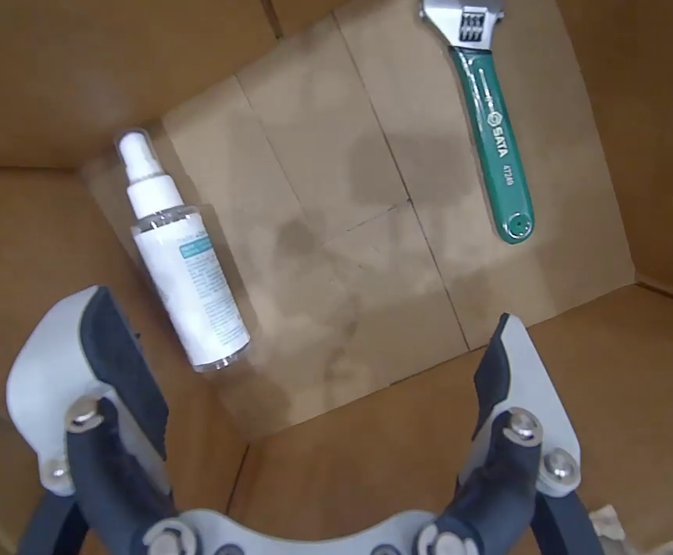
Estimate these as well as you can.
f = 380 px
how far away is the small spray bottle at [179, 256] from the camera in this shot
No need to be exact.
8 in

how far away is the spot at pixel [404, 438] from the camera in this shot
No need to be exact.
8 in

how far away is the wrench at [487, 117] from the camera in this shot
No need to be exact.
8 in

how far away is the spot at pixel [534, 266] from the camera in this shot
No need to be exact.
10 in

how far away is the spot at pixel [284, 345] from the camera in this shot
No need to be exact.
10 in

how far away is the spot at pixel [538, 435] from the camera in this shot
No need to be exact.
3 in

